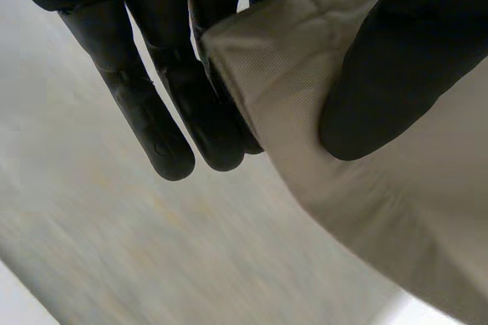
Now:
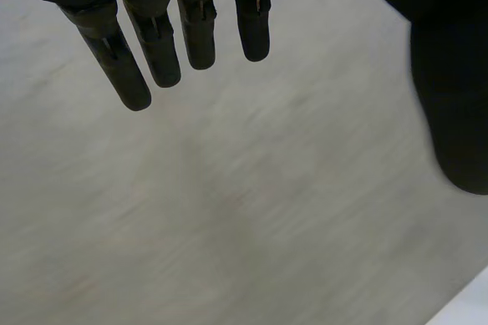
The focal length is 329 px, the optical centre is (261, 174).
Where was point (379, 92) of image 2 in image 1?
out of view
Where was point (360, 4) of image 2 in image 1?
out of view
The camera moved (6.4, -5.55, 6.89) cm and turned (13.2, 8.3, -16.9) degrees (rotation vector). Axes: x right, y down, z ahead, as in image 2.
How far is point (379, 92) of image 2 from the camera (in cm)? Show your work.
Same point in image 1: out of view, so can't triangulate
Estimated depth ≈ 86.8 cm
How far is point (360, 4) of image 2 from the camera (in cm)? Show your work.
Same point in image 1: out of view, so can't triangulate
Estimated depth ≈ 94.6 cm
